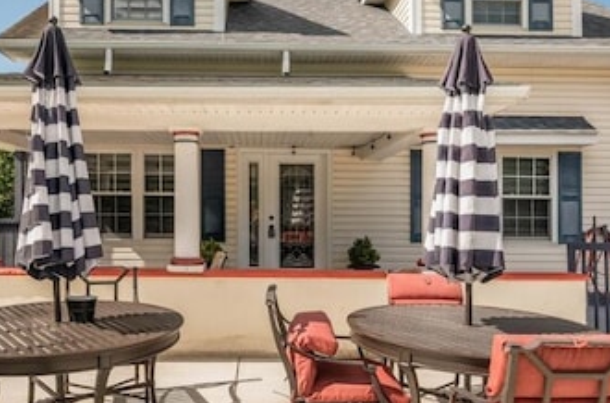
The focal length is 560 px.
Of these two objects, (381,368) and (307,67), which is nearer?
(381,368)

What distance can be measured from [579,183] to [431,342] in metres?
7.01

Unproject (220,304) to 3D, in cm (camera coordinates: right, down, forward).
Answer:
(-97, 117, 664)

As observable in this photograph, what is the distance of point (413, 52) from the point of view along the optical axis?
8946mm

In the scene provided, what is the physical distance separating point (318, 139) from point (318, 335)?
17.3ft

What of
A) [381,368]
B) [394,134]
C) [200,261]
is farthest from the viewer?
[394,134]

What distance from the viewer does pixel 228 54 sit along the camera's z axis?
916 centimetres

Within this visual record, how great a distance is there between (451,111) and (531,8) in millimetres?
6490

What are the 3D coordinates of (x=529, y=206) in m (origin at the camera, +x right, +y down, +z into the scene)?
(3.88, 0.05, 9.67)

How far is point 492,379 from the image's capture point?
288 cm

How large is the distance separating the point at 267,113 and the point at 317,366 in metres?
3.35

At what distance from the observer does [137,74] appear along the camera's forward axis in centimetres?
926

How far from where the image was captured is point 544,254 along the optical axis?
377 inches

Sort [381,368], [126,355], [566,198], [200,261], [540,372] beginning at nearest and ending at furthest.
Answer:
1. [540,372]
2. [126,355]
3. [381,368]
4. [200,261]
5. [566,198]

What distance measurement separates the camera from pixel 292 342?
3832 millimetres

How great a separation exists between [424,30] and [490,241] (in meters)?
6.47

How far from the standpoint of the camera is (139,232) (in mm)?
9879

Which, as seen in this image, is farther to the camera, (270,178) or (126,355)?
(270,178)

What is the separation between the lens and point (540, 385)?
273 centimetres

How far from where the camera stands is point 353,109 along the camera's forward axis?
6.51m

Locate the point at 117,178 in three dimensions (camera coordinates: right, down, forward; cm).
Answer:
(-331, -44, 986)

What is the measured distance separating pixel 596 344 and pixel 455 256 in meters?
1.49

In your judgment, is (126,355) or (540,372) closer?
(540,372)
